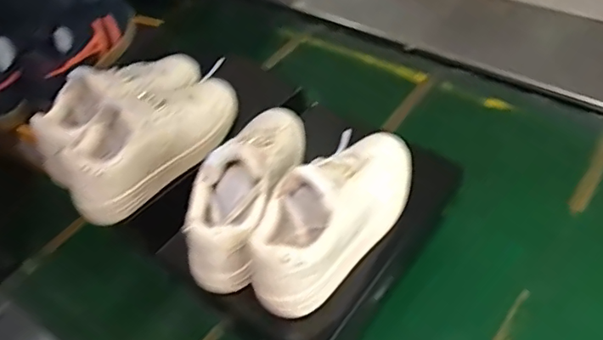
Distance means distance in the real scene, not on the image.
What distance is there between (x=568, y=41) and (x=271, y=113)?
1.899 ft

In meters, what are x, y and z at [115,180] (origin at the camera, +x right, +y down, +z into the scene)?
(-0.218, 0.012, 0.627)

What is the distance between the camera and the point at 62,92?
0.68 metres

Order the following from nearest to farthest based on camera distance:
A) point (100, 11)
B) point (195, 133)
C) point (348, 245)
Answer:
point (348, 245) < point (195, 133) < point (100, 11)

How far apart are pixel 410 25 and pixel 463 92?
0.952ft

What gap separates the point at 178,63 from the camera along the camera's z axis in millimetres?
751

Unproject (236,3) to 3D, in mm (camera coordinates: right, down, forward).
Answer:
(-125, -321, 1035)

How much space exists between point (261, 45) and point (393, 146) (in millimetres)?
489

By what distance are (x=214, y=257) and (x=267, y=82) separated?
0.54m

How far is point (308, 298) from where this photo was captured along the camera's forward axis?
548 mm

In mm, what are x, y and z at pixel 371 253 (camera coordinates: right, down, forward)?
(80, 96, 615)

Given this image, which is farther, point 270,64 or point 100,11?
point 270,64

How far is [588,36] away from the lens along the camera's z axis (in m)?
0.93

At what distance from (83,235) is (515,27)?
0.81m

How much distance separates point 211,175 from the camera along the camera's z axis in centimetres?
58.2

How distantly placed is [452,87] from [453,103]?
0.03m

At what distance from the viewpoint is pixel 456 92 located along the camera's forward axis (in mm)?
916

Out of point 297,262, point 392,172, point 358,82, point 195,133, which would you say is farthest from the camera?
point 358,82

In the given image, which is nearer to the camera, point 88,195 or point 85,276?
point 88,195

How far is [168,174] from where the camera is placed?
68.1 centimetres

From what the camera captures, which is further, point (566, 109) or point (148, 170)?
point (566, 109)

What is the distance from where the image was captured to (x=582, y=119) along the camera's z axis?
0.87m

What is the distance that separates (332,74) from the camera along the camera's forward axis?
3.326 feet
